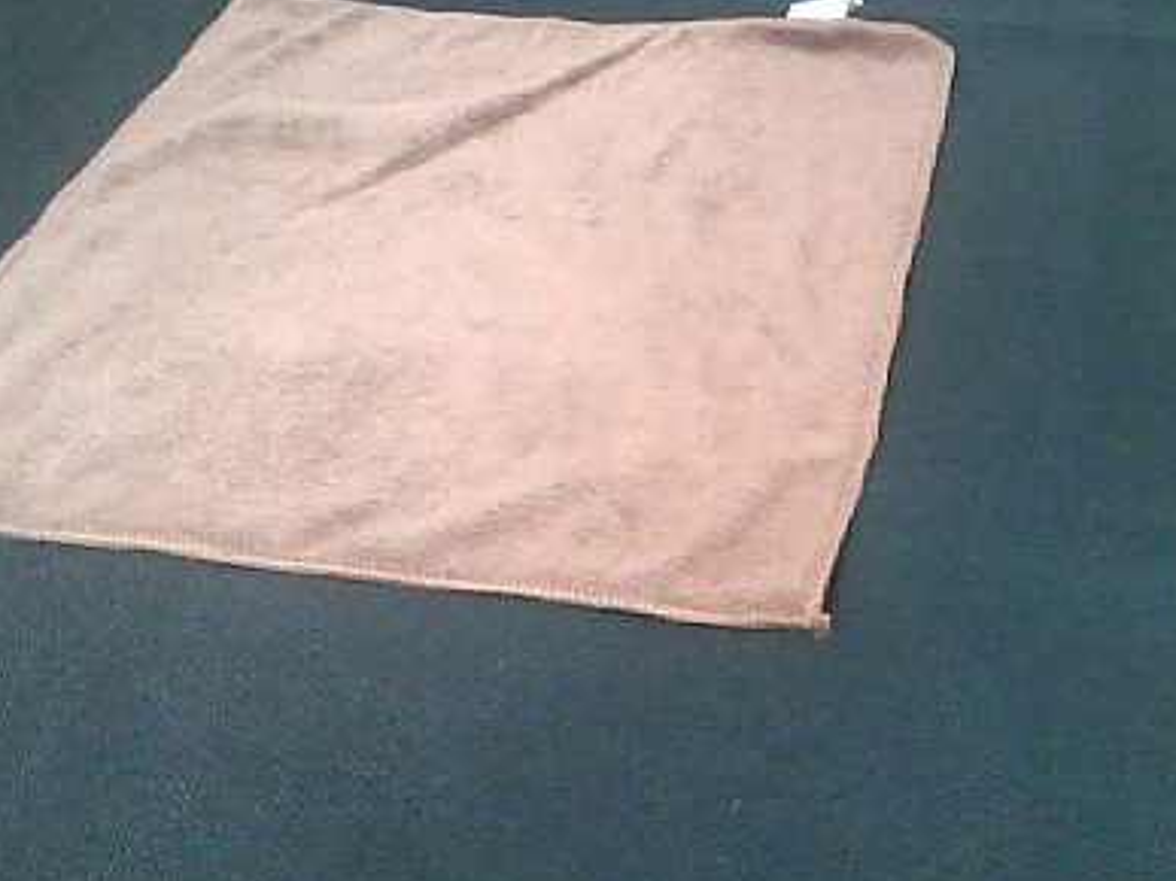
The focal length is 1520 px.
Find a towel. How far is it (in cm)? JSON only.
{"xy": [426, 299], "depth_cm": 54.6}
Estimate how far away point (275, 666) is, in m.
0.44
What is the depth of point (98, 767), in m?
0.42
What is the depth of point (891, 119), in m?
0.61
